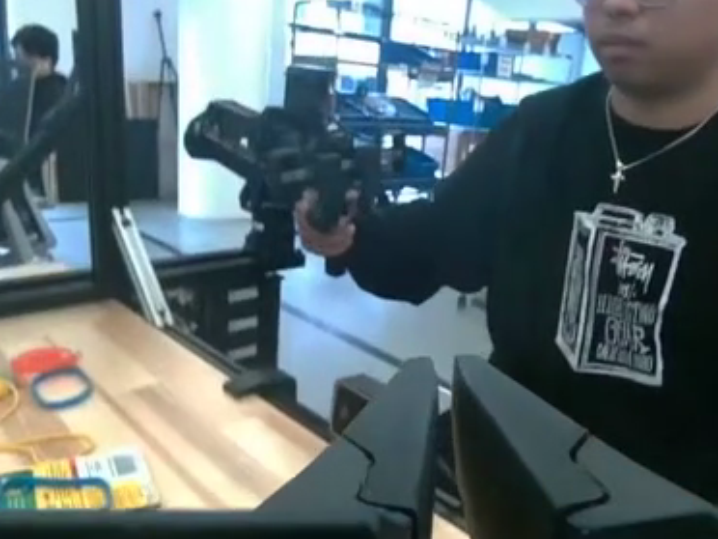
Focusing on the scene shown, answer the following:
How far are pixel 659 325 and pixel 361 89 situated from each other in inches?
178.63

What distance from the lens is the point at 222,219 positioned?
4.134m

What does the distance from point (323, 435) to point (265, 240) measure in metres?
0.450

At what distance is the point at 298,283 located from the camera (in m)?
3.490

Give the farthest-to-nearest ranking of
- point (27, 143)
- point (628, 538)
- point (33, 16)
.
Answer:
1. point (33, 16)
2. point (27, 143)
3. point (628, 538)

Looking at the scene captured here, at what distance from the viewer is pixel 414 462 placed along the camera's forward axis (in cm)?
6.7

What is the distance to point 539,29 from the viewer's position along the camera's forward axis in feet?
15.762

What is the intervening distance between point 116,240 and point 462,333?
2335 millimetres

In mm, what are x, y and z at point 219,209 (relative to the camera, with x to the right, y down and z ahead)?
(-903, -388, 4126)

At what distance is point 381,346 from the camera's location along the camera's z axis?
271.3cm

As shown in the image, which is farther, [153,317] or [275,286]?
[275,286]

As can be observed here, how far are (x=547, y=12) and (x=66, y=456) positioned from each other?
507.9 centimetres

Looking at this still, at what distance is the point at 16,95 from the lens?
2.183 metres

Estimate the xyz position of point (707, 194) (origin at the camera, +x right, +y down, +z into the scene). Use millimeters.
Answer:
(294, -64, 511)

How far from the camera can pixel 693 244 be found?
1.685 feet

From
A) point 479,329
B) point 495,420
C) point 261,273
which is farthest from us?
point 479,329

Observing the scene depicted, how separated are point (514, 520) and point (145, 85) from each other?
4.992 m

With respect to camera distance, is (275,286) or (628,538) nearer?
(628,538)

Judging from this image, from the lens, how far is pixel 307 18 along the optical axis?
4.633m

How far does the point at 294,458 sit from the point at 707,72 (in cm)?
45.5

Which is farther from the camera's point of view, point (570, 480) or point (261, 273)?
point (261, 273)

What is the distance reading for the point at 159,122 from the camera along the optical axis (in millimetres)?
4772

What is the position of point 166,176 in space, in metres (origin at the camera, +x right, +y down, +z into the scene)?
(-1.450, -0.702, 4.828)
